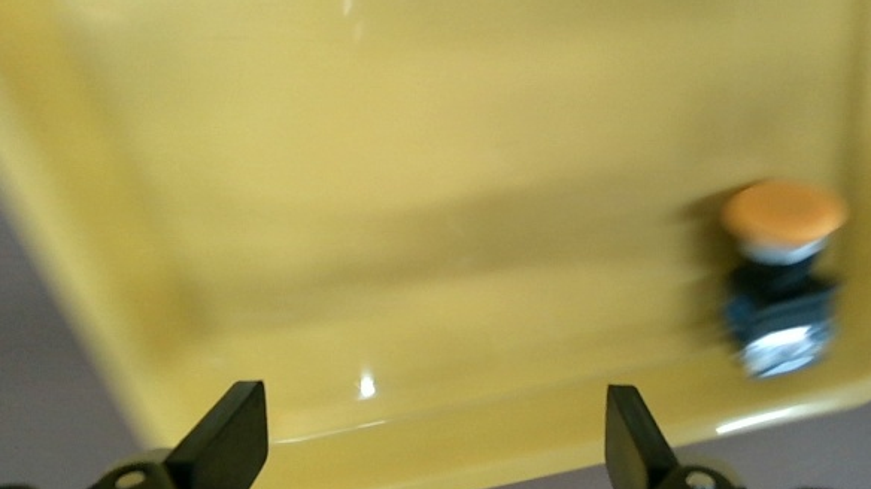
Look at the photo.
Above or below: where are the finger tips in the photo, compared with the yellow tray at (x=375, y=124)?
below
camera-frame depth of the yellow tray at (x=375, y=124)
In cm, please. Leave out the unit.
21.6
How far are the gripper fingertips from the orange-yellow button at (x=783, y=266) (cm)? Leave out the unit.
14.9
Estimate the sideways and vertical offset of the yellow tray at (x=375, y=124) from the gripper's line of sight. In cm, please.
2.8 left, 7.7 up
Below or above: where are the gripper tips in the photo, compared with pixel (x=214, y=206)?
below
